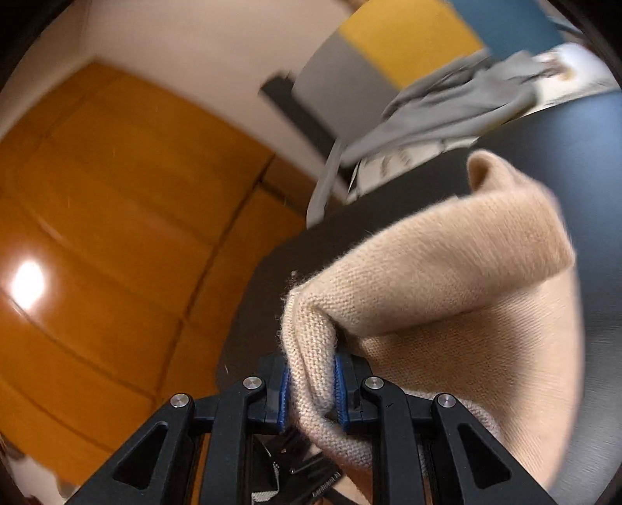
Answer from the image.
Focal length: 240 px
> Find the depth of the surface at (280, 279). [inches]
Around 25.3 in.
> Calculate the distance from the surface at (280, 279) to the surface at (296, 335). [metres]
Roughly 0.552 m in a straight line.
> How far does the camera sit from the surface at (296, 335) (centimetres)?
9.6 cm, roughly.
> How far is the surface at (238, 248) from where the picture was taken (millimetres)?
It's about 1145 mm away.
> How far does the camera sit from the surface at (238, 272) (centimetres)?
About 112.5 cm.
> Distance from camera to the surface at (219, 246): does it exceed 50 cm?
Yes.
